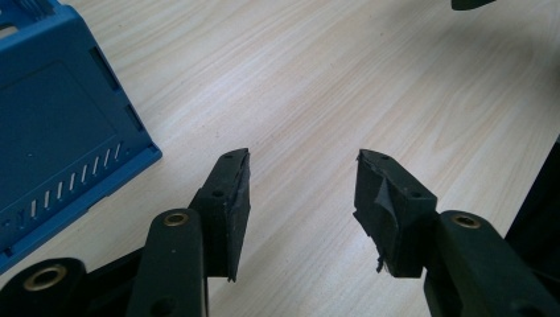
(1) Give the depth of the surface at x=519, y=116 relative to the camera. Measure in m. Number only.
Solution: 0.225
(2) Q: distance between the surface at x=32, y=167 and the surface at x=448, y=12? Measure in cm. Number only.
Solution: 33.2
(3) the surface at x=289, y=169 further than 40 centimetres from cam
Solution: No.
